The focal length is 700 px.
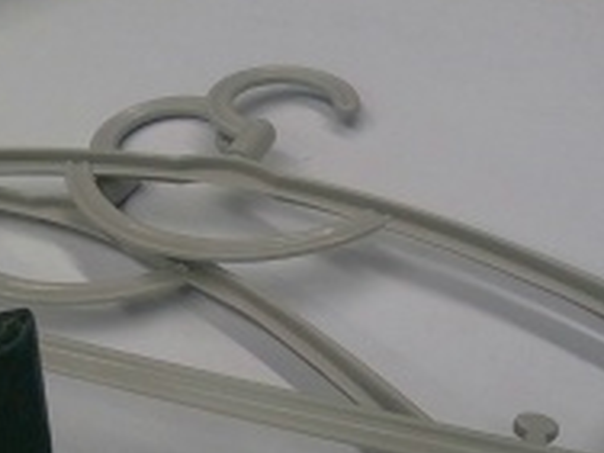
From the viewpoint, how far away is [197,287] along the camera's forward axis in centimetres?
23.0

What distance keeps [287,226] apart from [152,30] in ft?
0.59

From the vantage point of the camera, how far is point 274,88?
1.087ft

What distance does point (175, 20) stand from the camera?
0.39m

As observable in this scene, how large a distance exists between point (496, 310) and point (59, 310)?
0.14 m

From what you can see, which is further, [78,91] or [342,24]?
[342,24]

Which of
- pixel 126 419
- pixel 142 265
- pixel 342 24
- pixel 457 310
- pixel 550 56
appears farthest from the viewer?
pixel 342 24

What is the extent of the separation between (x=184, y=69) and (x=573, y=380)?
23.9 cm

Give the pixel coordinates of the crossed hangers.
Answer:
(284,396)

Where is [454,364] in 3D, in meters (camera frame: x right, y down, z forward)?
(0.046, 0.041, 0.205)

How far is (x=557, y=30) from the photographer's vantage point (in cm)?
34.9

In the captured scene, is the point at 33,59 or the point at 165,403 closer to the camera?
the point at 165,403

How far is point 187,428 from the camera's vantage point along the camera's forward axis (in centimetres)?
19.6

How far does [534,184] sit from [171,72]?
18.5 cm

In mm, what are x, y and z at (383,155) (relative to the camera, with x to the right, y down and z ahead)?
(33, -28, 286)

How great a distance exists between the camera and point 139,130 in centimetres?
31.5

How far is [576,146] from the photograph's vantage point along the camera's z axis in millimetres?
279

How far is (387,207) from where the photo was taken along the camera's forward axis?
0.23 m
